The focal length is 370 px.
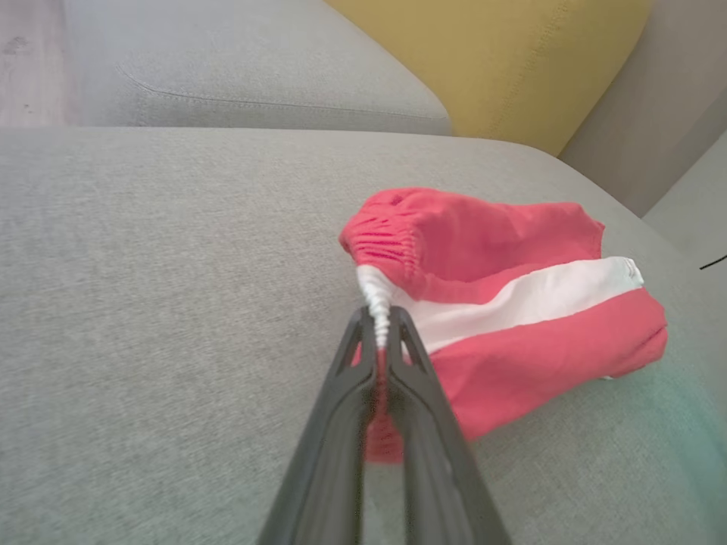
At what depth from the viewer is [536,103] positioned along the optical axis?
68.5cm

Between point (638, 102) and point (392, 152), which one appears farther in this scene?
point (638, 102)

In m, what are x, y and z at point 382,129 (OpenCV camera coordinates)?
(0.031, -0.229, 0.600)

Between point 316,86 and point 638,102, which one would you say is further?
point 638,102

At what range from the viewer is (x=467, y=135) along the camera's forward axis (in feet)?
2.434

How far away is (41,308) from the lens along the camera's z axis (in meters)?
0.161

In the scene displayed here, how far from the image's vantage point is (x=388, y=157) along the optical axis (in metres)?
0.376

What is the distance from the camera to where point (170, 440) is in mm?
140

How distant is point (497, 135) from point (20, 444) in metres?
0.778

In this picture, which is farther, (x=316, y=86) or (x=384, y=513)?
(x=316, y=86)

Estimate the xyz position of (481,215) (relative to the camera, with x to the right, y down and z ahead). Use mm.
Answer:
(56, -27, 173)

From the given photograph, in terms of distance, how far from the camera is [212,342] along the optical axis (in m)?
0.172

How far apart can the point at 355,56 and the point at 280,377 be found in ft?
2.068

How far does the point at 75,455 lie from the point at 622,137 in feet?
3.253

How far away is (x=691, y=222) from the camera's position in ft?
2.850

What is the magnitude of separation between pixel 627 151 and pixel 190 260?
912 mm

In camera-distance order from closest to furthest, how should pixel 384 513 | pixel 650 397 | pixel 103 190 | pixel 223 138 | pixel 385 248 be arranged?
pixel 385 248
pixel 384 513
pixel 103 190
pixel 650 397
pixel 223 138

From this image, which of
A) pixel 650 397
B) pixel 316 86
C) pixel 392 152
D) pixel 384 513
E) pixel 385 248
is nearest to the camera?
pixel 385 248

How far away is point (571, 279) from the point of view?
22.1cm

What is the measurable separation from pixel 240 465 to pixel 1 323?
115 millimetres

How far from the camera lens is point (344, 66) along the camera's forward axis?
1.952 feet

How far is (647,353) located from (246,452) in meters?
0.227

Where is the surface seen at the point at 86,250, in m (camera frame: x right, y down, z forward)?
(-0.139, -0.011, 0.188)
